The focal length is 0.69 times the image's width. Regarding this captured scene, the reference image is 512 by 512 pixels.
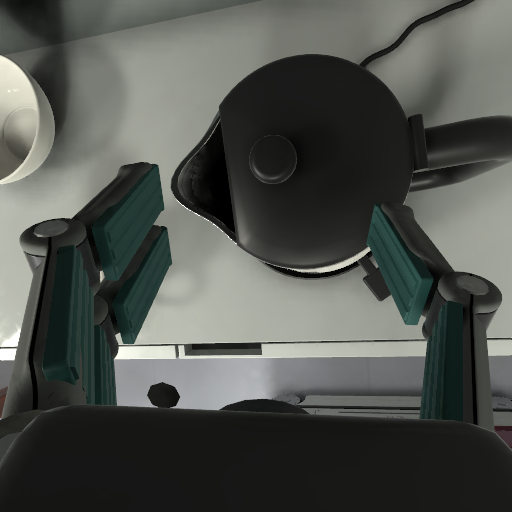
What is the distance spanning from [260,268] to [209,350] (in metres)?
0.135

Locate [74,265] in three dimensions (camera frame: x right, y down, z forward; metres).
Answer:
(-0.040, 0.002, 0.080)

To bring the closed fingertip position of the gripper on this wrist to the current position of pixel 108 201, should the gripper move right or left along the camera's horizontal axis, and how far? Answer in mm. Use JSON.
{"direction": "left", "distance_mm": 46}

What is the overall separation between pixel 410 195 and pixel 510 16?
0.653ft

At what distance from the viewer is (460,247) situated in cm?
38.5

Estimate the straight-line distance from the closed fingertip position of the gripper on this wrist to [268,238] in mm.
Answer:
69

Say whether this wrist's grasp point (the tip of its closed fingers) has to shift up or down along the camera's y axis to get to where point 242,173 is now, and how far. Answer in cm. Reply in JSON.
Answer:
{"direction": "up", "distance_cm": 3.9}

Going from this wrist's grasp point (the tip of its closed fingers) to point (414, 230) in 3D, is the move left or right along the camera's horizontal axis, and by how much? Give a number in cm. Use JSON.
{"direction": "right", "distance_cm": 4.8}

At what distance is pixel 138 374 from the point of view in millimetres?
1417

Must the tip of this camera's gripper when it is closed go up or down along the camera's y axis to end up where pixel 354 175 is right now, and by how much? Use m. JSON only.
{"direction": "up", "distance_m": 0.035}

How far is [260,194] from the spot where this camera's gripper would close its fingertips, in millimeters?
73

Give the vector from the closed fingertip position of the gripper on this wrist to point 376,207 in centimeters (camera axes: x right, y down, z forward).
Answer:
(4.1, -1.1, 0.3)

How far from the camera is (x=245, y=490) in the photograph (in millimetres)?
19

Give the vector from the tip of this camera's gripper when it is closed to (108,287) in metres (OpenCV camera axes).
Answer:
(-0.050, 0.017, -0.020)

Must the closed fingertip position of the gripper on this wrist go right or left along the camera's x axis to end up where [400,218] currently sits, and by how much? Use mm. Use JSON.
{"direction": "right", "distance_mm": 46}

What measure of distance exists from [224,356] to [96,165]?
29.3cm

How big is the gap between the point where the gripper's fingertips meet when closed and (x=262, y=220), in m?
0.070

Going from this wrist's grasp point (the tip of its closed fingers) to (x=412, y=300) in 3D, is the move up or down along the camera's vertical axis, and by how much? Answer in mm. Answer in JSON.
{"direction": "down", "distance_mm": 20}

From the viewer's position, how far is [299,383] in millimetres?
1292

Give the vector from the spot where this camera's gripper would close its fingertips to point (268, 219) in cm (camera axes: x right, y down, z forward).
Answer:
(0.3, -1.3, 6.8)
